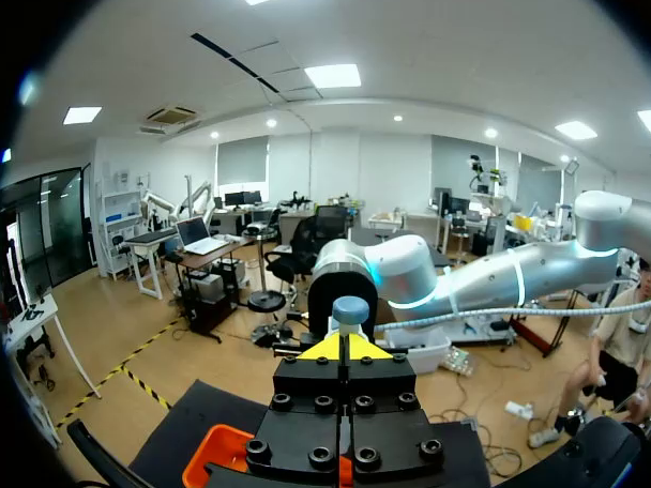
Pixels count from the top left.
What's the depth to the spot at (488,107)?
A) 4.65 meters
B) 6.76 meters
C) 3.20 meters
D) 2.20 meters
Answer: D)
Give me the depth of the spot at (433,257).
A) 0.41 meters
B) 0.21 meters
C) 1.49 meters
D) 0.78 meters
Answer: C)
How much further from the camera does the spot at (375,164) appear to be than the spot at (273,122)?
A) 0.73 meters
B) 0.36 meters
Answer: A)
Is it the case that the spot at (421,157) is closer to the camera than the spot at (439,379)?
A) No
B) Yes
Answer: A)
Checking: how far is the spot at (439,379) from the spot at (433,257)?
A) 1.59 meters
B) 2.84 meters
C) 5.09 meters
D) 0.89 meters
Answer: D)
Give me the range from the camera to the spot at (506,133).
A) 5.48 meters
B) 2.72 meters
C) 11.03 meters
D) 22.21 meters
Answer: B)
